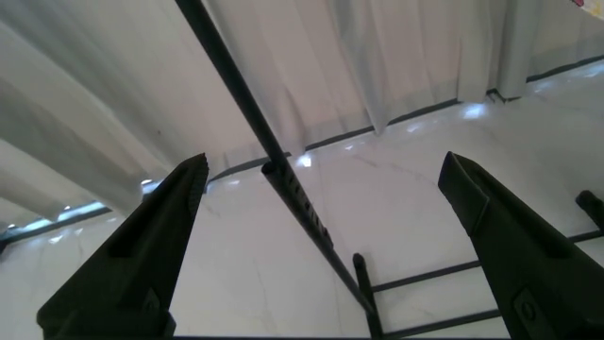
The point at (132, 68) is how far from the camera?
I'd say 113.0 centimetres.
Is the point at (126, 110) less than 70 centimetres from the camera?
no
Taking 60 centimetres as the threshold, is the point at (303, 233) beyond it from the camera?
yes
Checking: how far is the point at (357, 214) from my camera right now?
Maybe 119.4 centimetres.
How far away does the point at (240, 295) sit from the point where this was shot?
Depth: 114.9 centimetres.
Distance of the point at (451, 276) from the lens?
It's roughly 94.1 centimetres from the lens.
